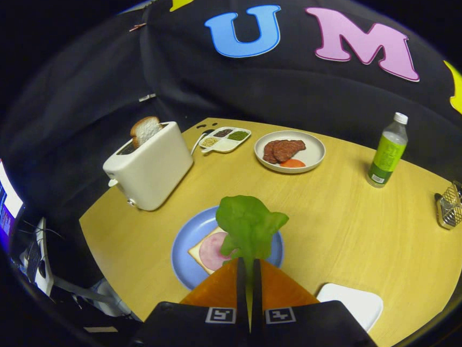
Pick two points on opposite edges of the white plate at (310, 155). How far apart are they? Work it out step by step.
True span ≈ 20.4 cm
Edges: (254, 151), (325, 151)
Apparent span = 325 - 254 = 71 px
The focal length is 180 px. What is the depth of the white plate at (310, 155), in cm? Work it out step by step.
Distance = focal length · true span / apparent span = 180 · 20.4 / 71 = 51.7 cm
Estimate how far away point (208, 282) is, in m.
0.103
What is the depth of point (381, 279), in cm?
21.3
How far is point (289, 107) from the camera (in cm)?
58.1
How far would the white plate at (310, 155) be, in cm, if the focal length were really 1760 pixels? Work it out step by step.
Distance = focal length · true span / apparent span = 1760 · 20.4 / 71 = 505.7 cm
